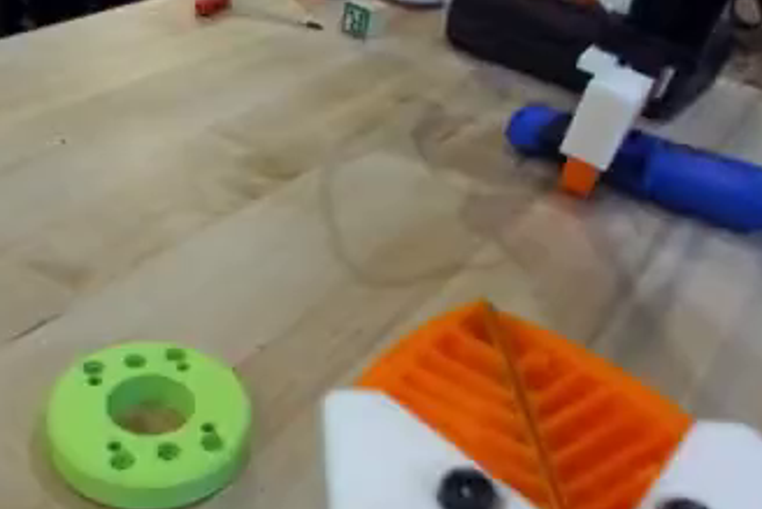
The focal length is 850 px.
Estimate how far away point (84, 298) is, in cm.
45.6
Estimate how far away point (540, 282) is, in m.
0.520
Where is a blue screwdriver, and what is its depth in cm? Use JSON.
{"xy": [698, 182], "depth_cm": 58.8}
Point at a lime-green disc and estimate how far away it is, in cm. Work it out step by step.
Position in the image: (145, 424)
Endpoints: (45, 426), (249, 426)
Apparent size = 249 - 45 = 204 px
True size ≈ 8.6 cm
Distance from the camera = focal length * true size / apparent size = 850 * 8.6 / 204 = 35.8 cm
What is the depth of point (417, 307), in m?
0.486
